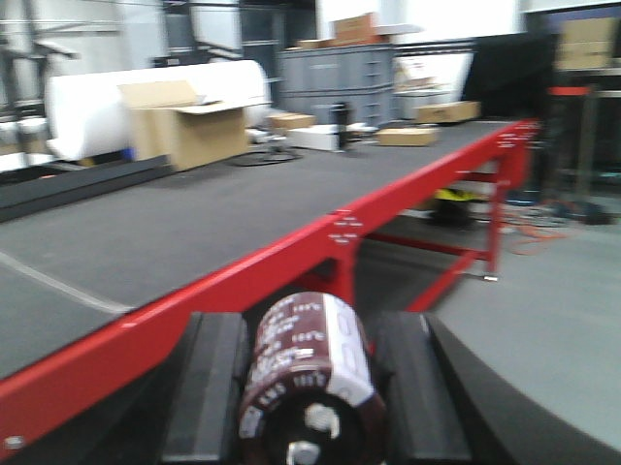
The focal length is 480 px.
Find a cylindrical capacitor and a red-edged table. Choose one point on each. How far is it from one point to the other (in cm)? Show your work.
Cylindrical capacitor: pixel (306, 373), depth ≈ 9.2 cm
Red-edged table: pixel (242, 271), depth ≈ 91.1 cm
Gap across the image ≈ 14.8 cm
Depth gap = 91.1 - 9.2 = 81.9 cm
Distance = sqrt(gap across the image^2 + depth gap^2) = sqrt(14.8^2 + 81.9^2) = 83.2 cm
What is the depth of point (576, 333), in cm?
258.4
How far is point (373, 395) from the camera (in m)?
0.093
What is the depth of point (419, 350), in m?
0.098
